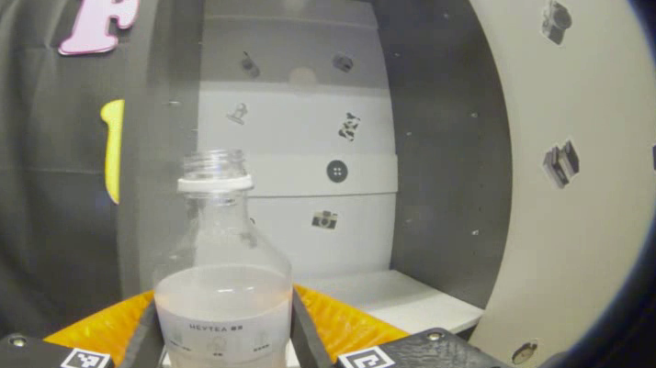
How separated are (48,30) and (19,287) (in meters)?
0.900

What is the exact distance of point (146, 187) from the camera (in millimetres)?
183

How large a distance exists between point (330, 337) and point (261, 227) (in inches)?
16.54

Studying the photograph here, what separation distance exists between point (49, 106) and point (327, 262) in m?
0.792

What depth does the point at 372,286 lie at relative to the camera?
0.502m

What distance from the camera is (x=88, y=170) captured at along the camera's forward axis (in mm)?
515

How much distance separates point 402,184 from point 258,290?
19.54 inches

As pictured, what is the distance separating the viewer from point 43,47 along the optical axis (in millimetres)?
444

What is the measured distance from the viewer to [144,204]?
0.177 metres

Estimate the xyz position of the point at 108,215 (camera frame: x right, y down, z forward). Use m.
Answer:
(-0.484, 0.100, 0.530)

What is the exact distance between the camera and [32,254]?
44.5 cm

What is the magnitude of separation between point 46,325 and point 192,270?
932mm

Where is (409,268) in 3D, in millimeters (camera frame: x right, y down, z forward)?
(166, 182, 534)

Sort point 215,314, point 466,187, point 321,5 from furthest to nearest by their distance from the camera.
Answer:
point 321,5, point 466,187, point 215,314

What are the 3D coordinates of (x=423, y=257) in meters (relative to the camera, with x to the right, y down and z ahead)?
(0.179, 0.150, 0.502)

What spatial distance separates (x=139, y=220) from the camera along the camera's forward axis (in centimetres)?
16.6

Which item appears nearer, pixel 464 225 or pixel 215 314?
pixel 215 314

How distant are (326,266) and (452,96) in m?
0.393

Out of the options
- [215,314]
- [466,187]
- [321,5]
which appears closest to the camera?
[215,314]

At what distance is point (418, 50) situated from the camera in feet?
1.541

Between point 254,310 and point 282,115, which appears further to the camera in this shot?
point 282,115

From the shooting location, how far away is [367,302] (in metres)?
0.432
